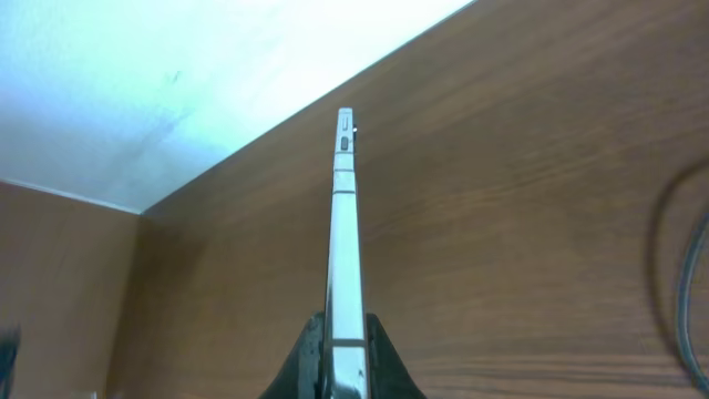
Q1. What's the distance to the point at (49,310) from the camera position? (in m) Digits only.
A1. 0.732

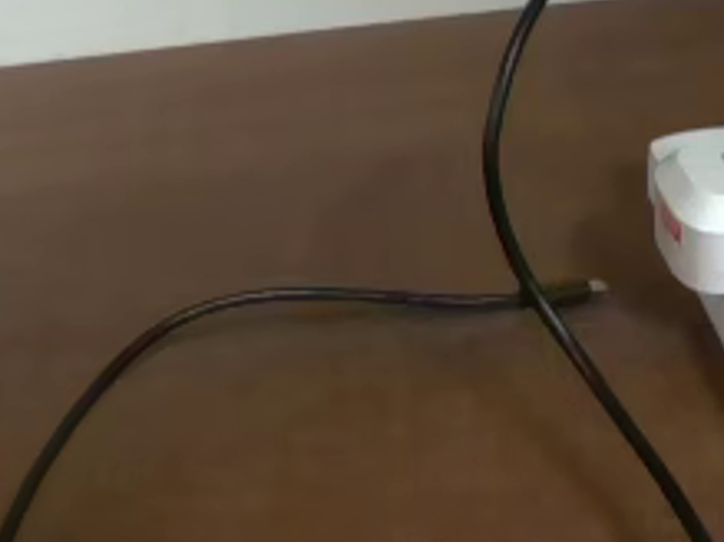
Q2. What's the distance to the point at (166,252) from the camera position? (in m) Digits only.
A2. 0.444

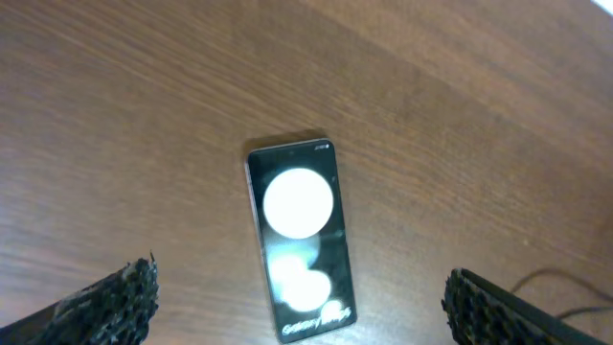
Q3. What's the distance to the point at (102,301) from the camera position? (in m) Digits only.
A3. 0.071

